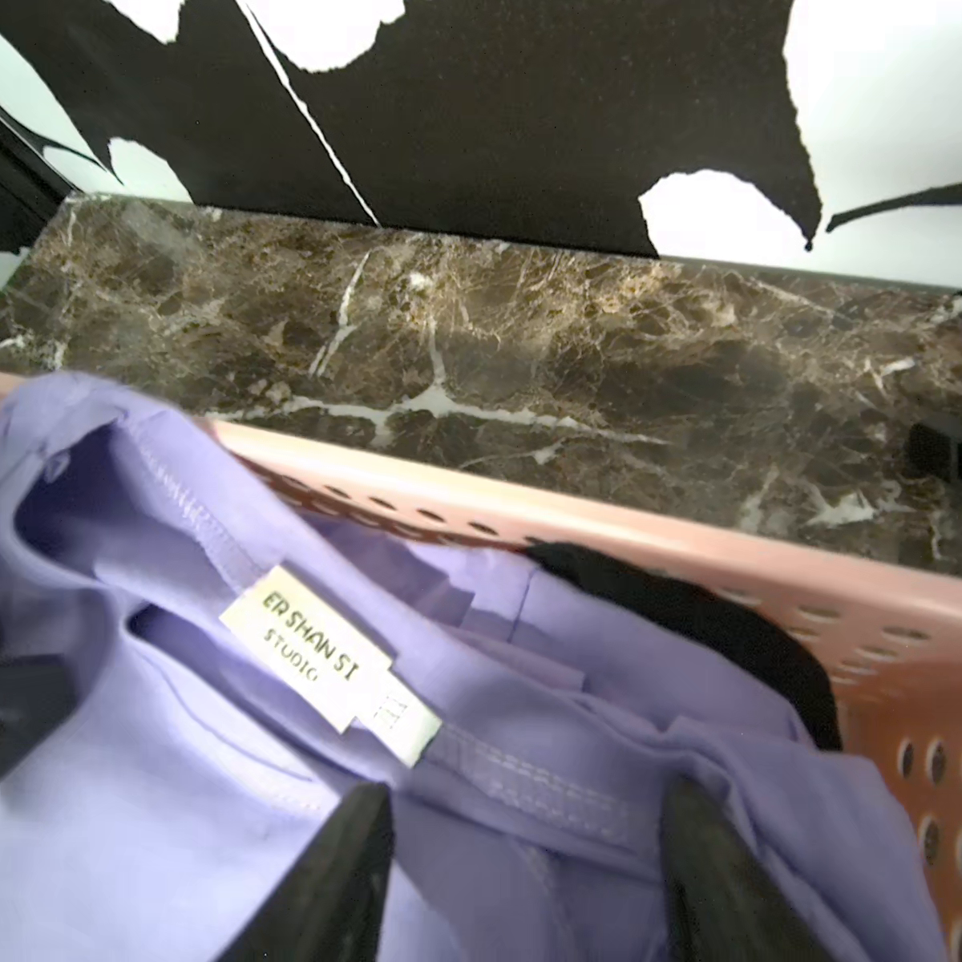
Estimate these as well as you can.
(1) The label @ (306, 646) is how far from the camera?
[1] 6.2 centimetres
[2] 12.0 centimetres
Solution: 2
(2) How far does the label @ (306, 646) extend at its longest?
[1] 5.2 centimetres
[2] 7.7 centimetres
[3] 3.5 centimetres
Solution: 1
